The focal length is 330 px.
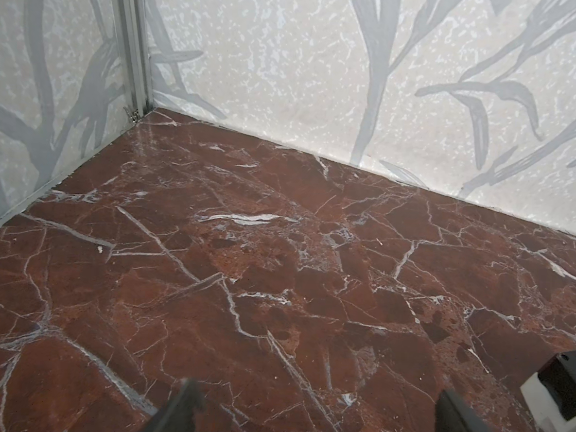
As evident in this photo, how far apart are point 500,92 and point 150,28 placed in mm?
548

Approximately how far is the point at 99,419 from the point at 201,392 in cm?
7.0

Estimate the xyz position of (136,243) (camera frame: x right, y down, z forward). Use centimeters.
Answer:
(-16.0, 2.8, 36.5)

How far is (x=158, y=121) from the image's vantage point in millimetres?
546

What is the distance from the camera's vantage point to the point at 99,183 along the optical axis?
0.421 metres

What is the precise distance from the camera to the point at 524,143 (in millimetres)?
501

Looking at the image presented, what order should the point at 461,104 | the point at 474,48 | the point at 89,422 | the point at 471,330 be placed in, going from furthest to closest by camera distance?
1. the point at 461,104
2. the point at 474,48
3. the point at 471,330
4. the point at 89,422

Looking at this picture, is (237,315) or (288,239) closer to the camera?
(237,315)

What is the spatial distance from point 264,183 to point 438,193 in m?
0.325

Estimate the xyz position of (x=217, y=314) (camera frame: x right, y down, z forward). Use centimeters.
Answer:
(-6.7, 8.9, 32.0)

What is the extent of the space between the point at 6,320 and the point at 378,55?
51.5 cm

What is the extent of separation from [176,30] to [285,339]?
475mm

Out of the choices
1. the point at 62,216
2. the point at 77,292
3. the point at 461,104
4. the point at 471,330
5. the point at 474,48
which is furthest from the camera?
the point at 461,104

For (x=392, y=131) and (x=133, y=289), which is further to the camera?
(x=392, y=131)

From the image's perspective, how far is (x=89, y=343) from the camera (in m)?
0.284

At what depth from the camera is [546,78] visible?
446 millimetres

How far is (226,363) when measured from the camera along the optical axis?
0.287 meters

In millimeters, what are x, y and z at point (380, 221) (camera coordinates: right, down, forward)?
(135, 8, 461)

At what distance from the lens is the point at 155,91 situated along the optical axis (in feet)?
1.975

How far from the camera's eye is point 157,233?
1.242 feet

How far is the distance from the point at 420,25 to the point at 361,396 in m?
0.450

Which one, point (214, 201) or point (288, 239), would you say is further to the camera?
point (214, 201)

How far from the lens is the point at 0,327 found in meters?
0.284
